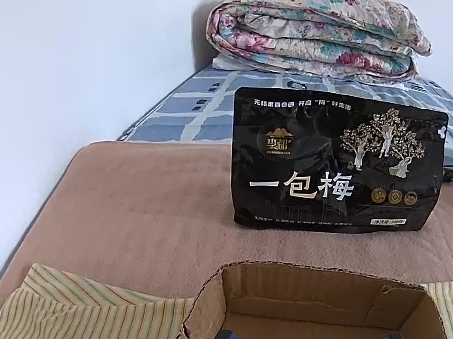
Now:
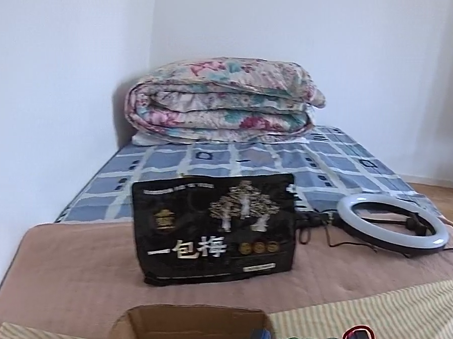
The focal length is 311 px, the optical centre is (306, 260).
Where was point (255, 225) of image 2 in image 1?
[394, 168]
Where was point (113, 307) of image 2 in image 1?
[190, 251]
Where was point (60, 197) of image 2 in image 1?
[124, 114]
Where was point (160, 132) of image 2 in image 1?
[245, 57]
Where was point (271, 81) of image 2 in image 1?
[377, 18]
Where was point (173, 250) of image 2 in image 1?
[284, 184]
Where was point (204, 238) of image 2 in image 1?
[327, 174]
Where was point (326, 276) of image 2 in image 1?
out of view
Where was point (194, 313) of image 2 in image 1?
[325, 279]
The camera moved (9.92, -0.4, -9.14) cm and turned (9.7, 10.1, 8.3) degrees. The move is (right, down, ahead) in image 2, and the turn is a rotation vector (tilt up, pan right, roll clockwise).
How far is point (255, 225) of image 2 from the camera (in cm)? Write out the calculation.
Match in image 1: (394, 168)
Lens distortion: too large to triangulate
Estimated depth ≈ 43.9 cm
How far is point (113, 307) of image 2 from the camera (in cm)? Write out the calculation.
Match in image 1: (190, 251)
Lens distortion: too large to triangulate
Estimated depth ≈ 36.4 cm
